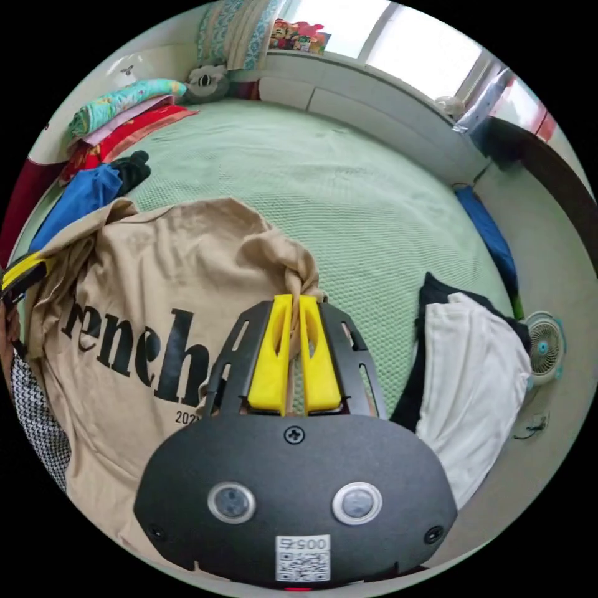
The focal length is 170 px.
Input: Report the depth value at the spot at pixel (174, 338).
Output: 16.7 cm
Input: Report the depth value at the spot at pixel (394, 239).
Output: 32.0 cm
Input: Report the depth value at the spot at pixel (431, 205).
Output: 52.1 cm
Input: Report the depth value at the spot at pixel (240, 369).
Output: 7.0 cm
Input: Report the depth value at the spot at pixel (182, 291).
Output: 18.7 cm
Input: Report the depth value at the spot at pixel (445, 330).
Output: 18.8 cm
